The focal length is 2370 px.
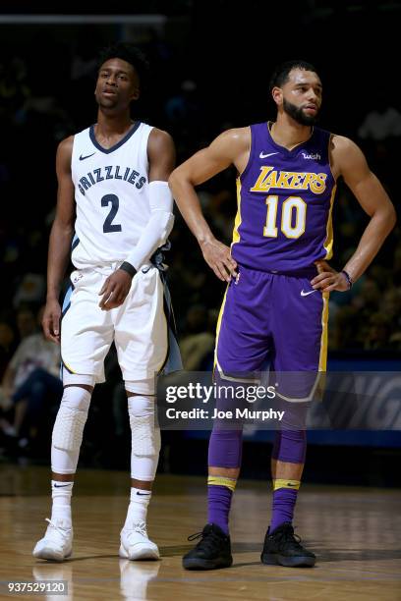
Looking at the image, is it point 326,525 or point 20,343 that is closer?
point 326,525

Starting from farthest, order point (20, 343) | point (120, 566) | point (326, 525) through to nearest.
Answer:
1. point (20, 343)
2. point (326, 525)
3. point (120, 566)

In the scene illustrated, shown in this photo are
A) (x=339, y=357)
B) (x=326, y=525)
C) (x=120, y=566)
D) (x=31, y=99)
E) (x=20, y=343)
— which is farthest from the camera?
(x=31, y=99)

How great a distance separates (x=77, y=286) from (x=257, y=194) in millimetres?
924

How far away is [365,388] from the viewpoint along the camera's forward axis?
59.1 ft

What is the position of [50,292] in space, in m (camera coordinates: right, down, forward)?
(-0.66, -0.04, 10.45)

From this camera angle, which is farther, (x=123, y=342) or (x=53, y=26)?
(x=53, y=26)

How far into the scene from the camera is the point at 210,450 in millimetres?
9742

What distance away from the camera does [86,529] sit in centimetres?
1184

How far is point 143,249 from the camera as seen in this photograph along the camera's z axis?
9.85 m

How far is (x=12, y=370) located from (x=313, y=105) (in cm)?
1420

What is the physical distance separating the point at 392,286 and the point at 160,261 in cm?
1137

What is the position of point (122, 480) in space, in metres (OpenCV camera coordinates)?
(-0.61, 1.40, 18.36)

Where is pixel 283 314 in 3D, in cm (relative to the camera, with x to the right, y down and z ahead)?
(34, 6, 963)

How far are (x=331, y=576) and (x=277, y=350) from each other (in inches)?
46.2

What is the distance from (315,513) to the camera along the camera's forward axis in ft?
46.5

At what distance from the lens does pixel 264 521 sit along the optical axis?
42.6 feet

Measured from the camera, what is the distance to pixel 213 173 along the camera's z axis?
10062 mm

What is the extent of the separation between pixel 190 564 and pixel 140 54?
7.85 feet

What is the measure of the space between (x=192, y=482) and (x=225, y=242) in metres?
6.66

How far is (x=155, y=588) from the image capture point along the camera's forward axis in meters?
8.24

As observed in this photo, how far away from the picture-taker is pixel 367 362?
18.8 m

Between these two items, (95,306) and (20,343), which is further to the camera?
(20,343)
